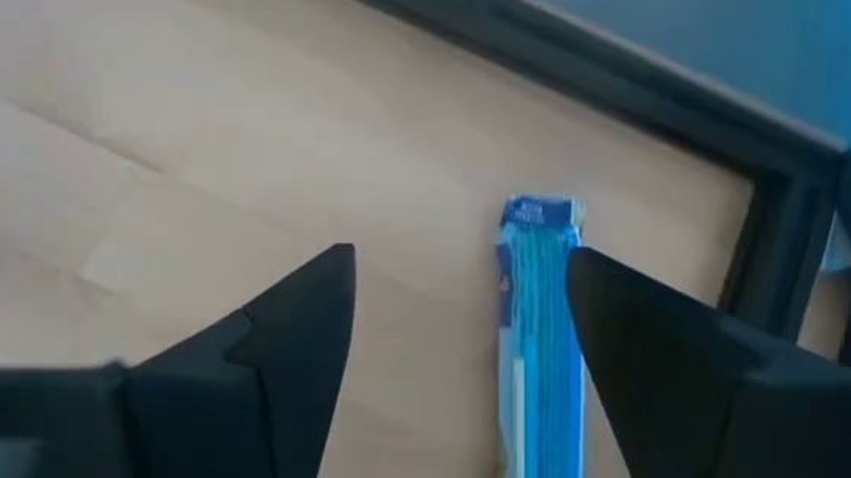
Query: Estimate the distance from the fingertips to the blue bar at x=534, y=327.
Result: about 7.7 cm
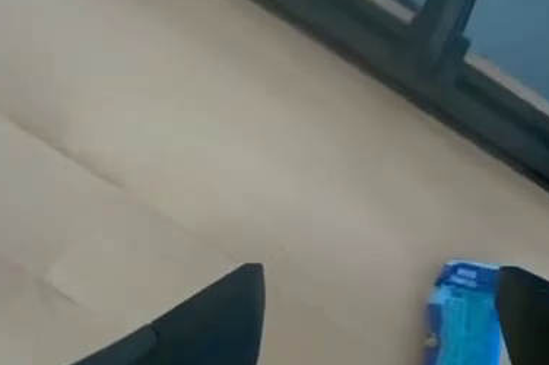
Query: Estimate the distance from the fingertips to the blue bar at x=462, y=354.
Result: about 8.8 cm
